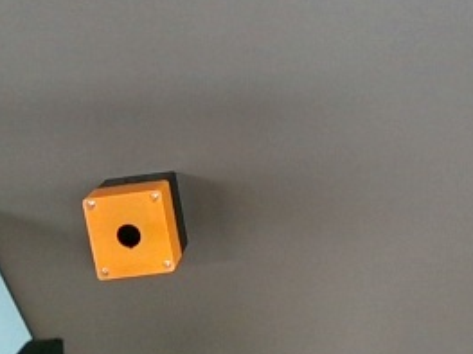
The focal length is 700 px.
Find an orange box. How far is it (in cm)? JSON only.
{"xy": [135, 223], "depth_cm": 61.6}
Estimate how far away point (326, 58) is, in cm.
65.0
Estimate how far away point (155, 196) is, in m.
0.614
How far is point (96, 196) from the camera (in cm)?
62.1
